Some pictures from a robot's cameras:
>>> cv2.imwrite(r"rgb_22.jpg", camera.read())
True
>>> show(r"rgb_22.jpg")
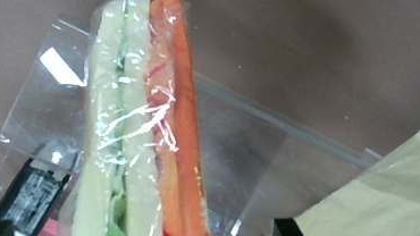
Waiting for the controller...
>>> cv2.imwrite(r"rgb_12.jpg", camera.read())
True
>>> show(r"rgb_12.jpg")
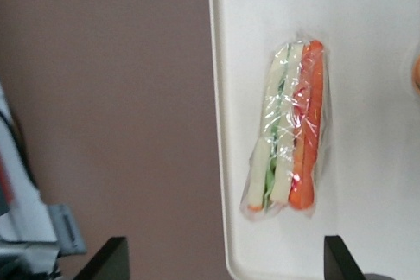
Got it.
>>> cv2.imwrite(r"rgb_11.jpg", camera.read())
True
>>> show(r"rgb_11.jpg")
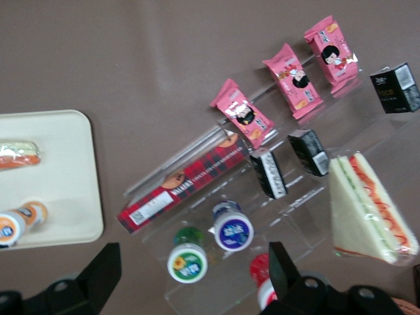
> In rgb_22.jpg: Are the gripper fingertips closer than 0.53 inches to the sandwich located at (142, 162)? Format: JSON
{"estimate": false}
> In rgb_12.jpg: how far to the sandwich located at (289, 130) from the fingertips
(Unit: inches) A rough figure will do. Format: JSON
{"estimate_in": 5}
